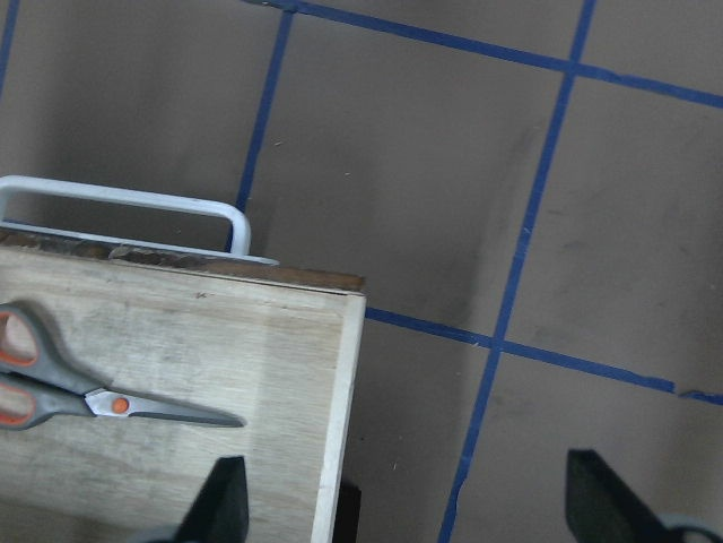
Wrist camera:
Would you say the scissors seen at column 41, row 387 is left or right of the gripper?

left

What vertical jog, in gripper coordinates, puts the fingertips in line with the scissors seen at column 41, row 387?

Down 3.6 centimetres.

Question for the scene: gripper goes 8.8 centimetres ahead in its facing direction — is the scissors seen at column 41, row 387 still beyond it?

Yep.

